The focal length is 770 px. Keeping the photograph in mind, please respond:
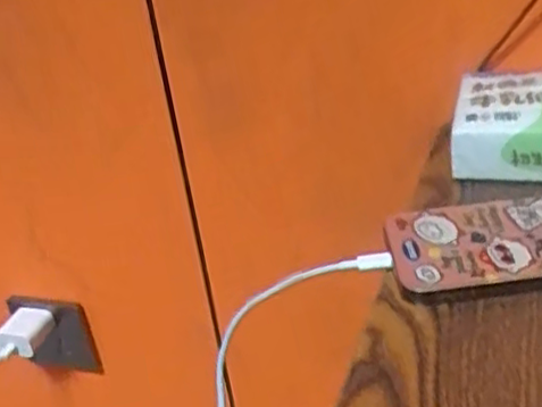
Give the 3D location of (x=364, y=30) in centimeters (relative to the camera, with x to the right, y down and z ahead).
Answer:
(5.1, -9.5, 42.2)

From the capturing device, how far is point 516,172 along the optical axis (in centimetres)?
41.2

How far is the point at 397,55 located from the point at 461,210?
0.437 ft

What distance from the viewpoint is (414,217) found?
38.7cm

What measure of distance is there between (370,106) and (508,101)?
4.32 inches

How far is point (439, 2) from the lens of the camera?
465mm

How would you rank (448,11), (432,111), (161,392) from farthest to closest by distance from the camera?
1. (161,392)
2. (432,111)
3. (448,11)

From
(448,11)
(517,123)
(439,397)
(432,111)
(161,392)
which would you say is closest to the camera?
(439,397)

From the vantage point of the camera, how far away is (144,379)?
0.87 metres

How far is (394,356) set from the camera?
0.32m

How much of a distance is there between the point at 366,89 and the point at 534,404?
0.808ft

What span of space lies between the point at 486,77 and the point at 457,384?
203 millimetres

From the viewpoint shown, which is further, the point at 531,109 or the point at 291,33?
the point at 531,109

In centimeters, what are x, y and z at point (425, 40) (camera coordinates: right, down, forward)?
(10.0, -10.5, 49.3)

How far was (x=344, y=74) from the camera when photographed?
45.0 cm

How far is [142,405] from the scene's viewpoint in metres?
0.91

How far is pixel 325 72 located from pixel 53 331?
0.50 metres

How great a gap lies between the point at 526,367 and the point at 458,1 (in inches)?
10.22

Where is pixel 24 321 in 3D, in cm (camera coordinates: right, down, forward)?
(-24.2, 11.6, 78.1)

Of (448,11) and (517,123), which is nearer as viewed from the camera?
(517,123)

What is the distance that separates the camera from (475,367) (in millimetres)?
315

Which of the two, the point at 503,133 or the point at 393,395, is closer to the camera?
the point at 393,395

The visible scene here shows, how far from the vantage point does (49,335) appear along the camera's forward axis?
32.03 inches
